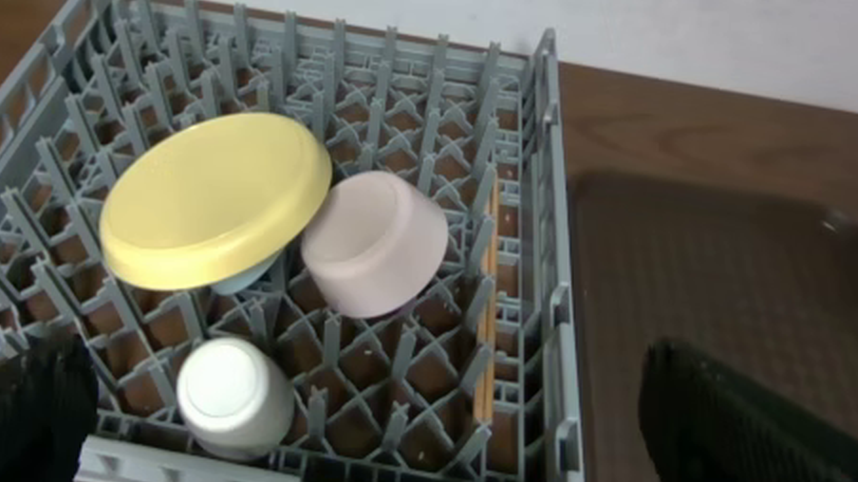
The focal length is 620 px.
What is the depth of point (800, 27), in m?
0.657
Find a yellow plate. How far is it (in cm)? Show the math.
Position in the image: (213, 200)
Edges: (104, 255), (321, 146)
Apparent span = sqrt((321 - 104)^2 + (255 - 146)^2) = 243 px
Actual span: about 17.2 cm
Distance from the camera = focal length * actual span / apparent span = 620 * 17.2 / 243 = 43.9 cm
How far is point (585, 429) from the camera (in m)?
0.473
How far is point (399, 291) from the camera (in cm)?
44.8
